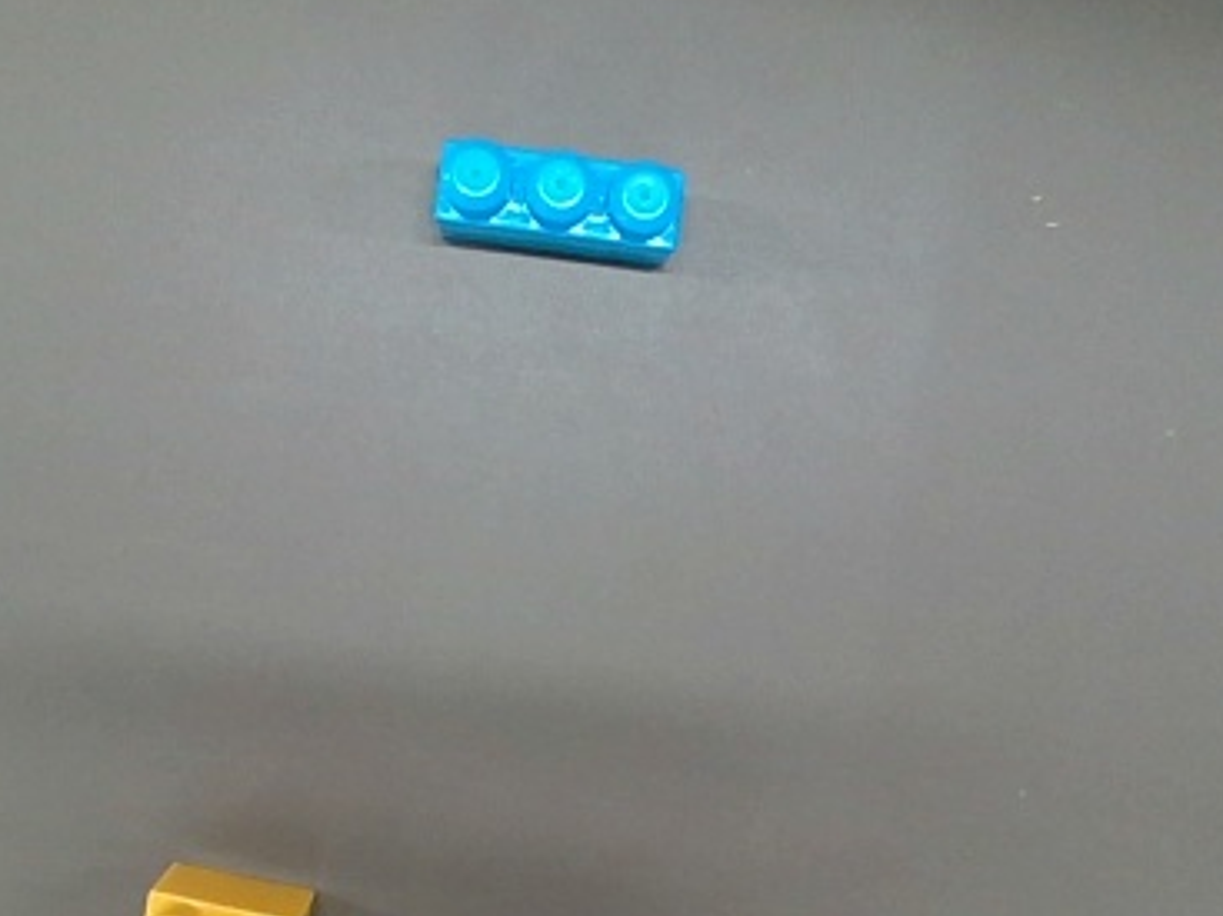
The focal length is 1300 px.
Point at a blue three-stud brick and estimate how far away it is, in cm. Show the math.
Location: (571, 204)
Opposite edges: (439, 187), (680, 218)
Span in the image = sqrt((680 - 439)**2 + (218 - 187)**2) = 243 px
Real span ~ 9.3 cm
Distance from the camera = focal length * real span / span in the image = 1300 * 9.3 / 243 = 49.8 cm
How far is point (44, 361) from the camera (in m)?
0.539
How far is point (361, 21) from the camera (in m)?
0.530
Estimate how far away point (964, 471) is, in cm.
55.1
